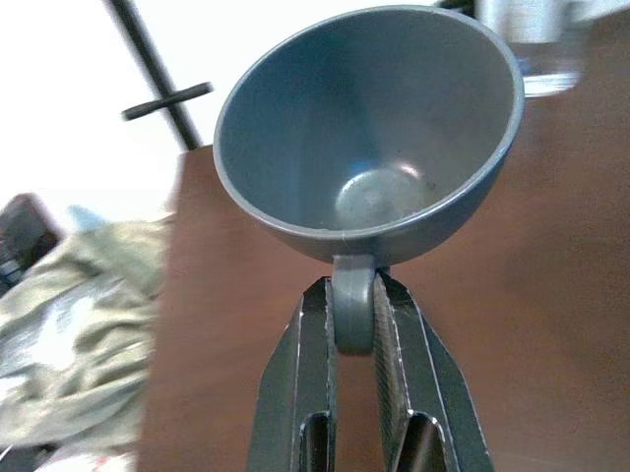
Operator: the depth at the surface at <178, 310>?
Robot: 33.0 cm.
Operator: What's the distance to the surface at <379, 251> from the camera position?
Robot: 9.9 cm.
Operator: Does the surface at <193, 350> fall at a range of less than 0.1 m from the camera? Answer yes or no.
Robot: No.
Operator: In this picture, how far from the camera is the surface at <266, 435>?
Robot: 6.5 cm.
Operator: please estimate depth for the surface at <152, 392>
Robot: 27.9 cm.
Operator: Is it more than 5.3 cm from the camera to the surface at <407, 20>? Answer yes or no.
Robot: Yes.
